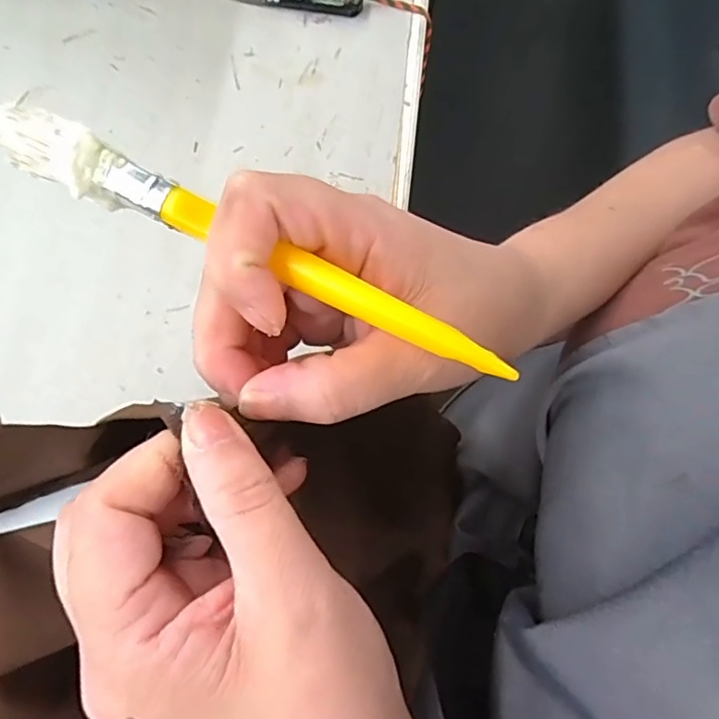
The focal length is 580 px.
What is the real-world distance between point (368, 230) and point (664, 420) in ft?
0.390

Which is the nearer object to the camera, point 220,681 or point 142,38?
point 220,681

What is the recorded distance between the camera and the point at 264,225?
15.1cm

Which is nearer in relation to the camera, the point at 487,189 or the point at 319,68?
the point at 319,68

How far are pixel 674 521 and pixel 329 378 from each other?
12.1cm

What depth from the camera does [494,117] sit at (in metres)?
1.949

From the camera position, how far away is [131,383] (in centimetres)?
32.6

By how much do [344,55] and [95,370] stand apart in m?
0.272

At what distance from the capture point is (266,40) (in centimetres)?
39.1

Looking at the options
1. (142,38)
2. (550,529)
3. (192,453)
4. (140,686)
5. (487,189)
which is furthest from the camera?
(487,189)

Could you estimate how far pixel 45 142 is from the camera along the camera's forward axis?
163mm

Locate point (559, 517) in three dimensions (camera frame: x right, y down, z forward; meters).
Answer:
(0.074, 0.059, 0.220)

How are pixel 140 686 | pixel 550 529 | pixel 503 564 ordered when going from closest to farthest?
pixel 140 686 < pixel 550 529 < pixel 503 564

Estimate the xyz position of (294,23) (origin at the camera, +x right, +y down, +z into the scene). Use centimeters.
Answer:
(-4.6, -24.0, 39.8)

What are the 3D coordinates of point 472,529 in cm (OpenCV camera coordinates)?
(5.3, 7.9, 27.6)

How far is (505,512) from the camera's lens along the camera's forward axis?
0.906 feet

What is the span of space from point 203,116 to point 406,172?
0.141 meters

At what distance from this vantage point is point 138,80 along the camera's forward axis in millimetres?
378

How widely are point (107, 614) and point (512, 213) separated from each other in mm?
2005

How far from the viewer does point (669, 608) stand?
5.91 inches

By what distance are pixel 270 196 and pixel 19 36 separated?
1.175 feet

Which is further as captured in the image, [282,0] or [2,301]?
[282,0]

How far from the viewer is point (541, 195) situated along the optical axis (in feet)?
6.602
